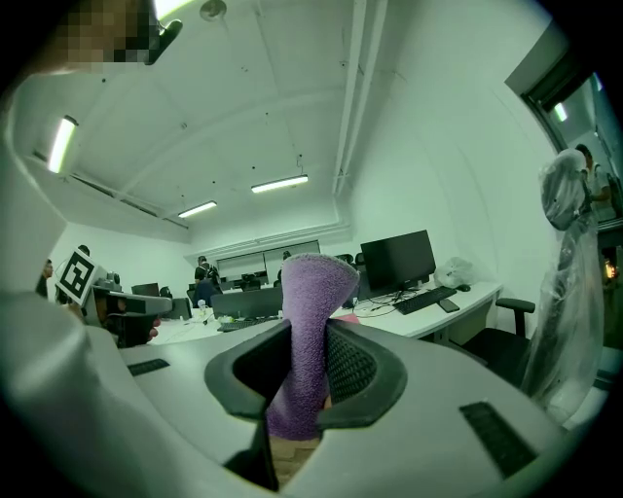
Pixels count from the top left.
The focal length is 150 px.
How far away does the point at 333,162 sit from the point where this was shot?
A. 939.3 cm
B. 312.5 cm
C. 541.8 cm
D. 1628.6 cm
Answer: B.
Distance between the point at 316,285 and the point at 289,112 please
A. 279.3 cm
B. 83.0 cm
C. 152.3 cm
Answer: A.
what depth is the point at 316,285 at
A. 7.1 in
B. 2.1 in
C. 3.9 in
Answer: C.
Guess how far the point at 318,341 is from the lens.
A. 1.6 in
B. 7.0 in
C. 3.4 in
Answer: C.
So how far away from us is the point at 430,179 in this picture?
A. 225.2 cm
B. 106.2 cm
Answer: B.
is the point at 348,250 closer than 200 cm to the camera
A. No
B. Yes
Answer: A.
